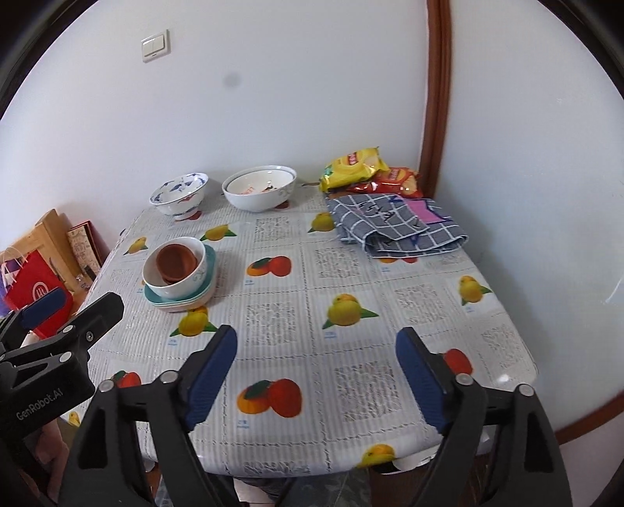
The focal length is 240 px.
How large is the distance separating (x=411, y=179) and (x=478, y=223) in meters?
0.225

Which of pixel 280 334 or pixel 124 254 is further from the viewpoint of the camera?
pixel 124 254

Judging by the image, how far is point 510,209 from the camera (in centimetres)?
41.5

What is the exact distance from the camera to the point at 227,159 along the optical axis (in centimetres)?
62.9

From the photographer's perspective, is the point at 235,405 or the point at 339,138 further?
the point at 339,138

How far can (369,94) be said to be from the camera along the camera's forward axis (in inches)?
21.83

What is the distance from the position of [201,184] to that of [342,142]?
0.434m

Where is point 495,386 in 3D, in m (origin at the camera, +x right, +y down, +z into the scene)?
(0.261, 0.176, 0.245)

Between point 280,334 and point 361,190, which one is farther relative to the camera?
point 361,190

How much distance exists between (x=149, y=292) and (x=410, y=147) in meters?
0.809

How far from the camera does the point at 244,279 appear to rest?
41.6cm

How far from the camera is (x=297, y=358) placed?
308mm

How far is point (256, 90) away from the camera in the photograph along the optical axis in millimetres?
512

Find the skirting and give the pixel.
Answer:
(585, 425)

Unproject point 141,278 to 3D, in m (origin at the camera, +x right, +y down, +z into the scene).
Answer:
(-0.381, 0.027, 0.418)

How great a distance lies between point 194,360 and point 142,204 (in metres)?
0.833

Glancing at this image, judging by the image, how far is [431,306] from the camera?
0.362m

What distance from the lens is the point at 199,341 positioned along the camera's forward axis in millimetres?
321
